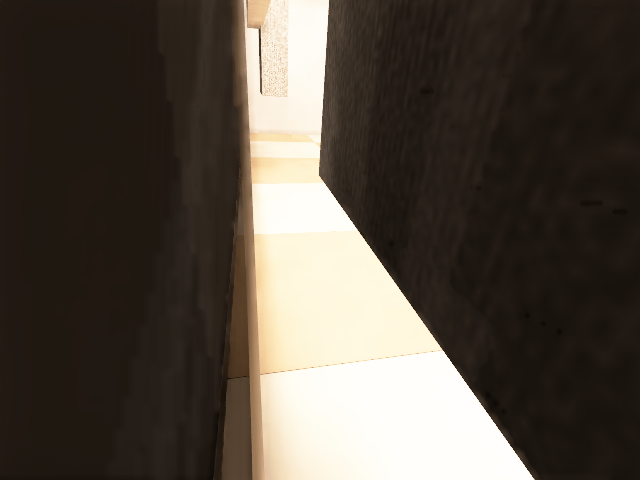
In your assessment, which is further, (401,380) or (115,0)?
(401,380)

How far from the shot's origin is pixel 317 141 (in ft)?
7.563

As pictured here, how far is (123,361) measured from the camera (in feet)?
0.456

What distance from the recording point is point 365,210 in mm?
165

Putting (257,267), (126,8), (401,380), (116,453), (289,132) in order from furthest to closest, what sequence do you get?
1. (289,132)
2. (257,267)
3. (401,380)
4. (126,8)
5. (116,453)

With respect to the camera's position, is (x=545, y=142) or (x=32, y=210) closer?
(x=545, y=142)

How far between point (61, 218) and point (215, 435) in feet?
1.311

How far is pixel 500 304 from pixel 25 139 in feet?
0.440

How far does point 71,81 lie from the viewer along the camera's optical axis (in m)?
0.108

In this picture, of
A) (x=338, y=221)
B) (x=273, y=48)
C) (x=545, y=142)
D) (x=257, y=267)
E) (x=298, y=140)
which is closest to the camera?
(x=545, y=142)

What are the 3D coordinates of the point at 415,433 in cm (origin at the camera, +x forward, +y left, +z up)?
(41.5, -13.0, -26.3)

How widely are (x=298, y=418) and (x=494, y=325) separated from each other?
1.374ft

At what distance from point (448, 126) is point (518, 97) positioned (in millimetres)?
25

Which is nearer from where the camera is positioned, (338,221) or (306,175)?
(338,221)

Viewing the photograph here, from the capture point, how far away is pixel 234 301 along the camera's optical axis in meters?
0.632

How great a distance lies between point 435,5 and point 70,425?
178 mm

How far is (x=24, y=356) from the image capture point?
8.1 centimetres

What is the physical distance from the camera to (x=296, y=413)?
1.409 feet

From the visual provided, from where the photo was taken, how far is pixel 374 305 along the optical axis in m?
0.648

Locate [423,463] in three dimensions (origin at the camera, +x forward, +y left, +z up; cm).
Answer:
(38.2, -13.0, -28.0)

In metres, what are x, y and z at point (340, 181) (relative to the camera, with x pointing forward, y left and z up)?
(0.210, -0.014, 0.040)

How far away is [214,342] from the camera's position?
425mm

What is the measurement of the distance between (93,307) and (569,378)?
146mm
